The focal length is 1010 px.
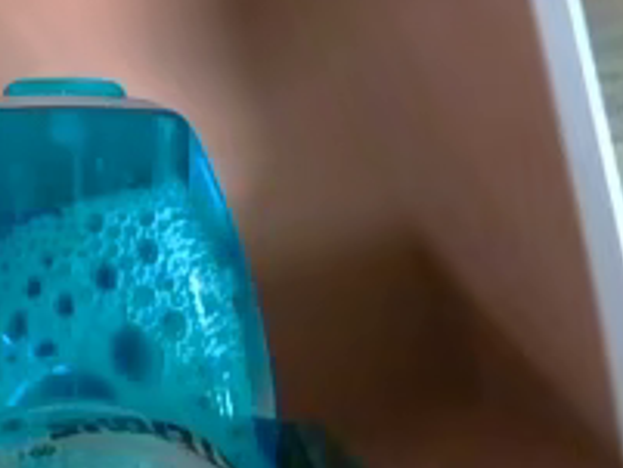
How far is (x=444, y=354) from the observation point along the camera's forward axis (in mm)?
328

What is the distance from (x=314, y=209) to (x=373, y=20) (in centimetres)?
5.8

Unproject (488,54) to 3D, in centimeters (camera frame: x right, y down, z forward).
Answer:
(4.1, -4.4, 25.3)

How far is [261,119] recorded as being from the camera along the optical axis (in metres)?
0.297

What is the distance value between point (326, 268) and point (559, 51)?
10.9cm

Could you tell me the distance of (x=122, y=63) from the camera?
27.7cm

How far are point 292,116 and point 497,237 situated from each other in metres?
0.066

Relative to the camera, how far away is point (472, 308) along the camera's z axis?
0.310 metres

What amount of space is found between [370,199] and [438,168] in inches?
0.97

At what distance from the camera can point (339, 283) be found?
1.037 ft

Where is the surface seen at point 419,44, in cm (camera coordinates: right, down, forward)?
(2.9, -5.2, 28.4)

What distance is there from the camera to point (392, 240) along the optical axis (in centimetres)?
32.0

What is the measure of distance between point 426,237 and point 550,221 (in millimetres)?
65

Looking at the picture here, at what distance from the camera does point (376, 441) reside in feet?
1.019

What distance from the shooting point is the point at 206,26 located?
0.285 m

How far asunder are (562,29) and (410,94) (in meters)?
0.078

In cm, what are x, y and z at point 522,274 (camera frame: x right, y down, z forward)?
(5.2, 0.9, 27.7)

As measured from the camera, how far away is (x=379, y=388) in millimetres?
326
